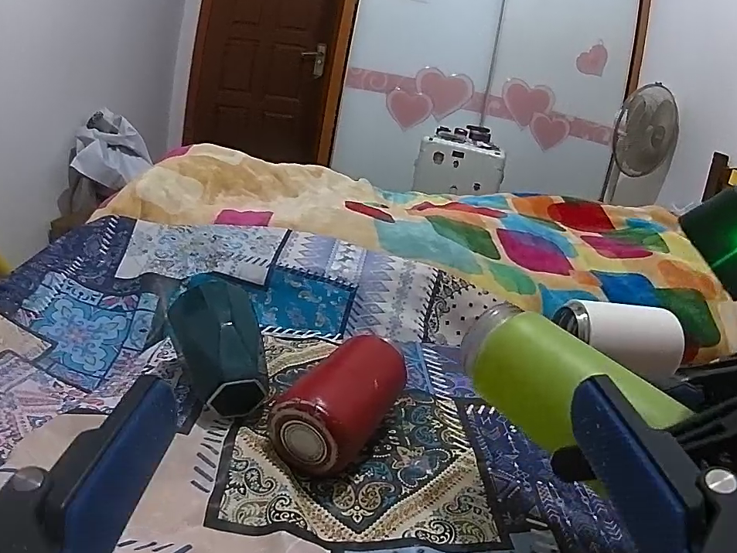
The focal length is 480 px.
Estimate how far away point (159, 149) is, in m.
2.642
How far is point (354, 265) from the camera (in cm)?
67.2
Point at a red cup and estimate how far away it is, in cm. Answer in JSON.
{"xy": [339, 413], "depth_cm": 27.2}
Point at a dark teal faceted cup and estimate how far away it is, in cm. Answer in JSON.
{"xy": [215, 356], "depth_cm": 31.3}
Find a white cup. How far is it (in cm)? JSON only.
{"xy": [629, 336], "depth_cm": 40.7}
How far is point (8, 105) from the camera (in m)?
1.118
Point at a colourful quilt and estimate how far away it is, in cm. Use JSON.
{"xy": [529, 247], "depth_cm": 95.6}
